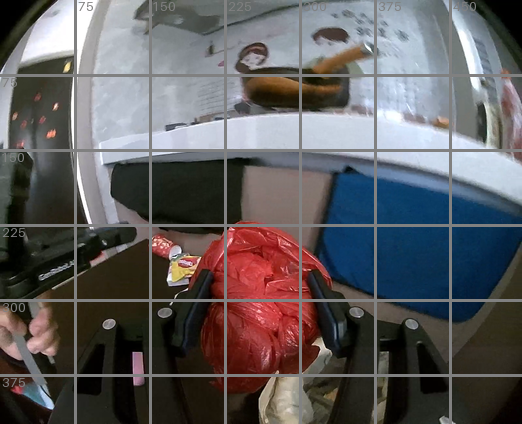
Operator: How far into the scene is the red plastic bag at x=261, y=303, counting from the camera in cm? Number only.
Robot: 9
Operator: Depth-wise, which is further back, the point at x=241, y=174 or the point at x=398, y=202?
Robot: point at x=241, y=174
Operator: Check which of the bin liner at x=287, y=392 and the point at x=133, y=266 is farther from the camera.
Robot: point at x=133, y=266
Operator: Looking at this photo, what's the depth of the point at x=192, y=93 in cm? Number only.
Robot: 100
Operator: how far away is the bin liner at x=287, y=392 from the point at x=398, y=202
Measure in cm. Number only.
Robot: 30
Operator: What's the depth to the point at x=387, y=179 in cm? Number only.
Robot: 23
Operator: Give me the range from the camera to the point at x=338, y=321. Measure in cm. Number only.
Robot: 7
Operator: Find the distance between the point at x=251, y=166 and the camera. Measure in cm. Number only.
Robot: 33
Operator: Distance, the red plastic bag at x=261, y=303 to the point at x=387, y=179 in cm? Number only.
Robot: 24
